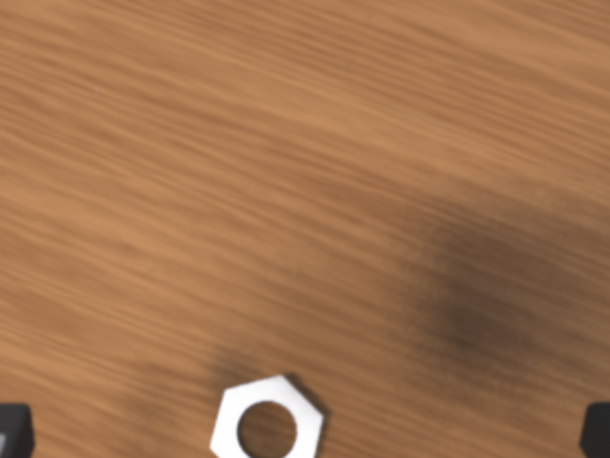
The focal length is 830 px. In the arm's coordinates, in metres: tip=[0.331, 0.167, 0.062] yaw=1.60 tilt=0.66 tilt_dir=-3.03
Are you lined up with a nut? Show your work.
Nut: pixel (236, 455)
Where the gripper would land if lowered vertically: (301, 426)
Error right in the picture ~ -0.016 m
Error up in the picture ~ -0.007 m
Picture right, in the arm's axes = (cos(yaw), sin(yaw)) = (cos(1.60), sin(1.60)) = (-0.029, 1.000)
Picture up, in the arm's axes = (-sin(yaw), cos(yaw)) = (-1.000, -0.029)
Move = error right * picture right + error up * picture up = -0.016 * (-0.029, 1.000) + (-0.007) * (-1.000, -0.029) = (0.007, -0.016) m
New position = tip + move = (0.331, 0.167) + (0.007, -0.016) = (0.338, 0.151) m
Distance to move = sqrt(0.007**2 + (-0.016)**2) = 0.017 m
Lined up (within 0.02 m)? 0.017 < 0.02, so yes
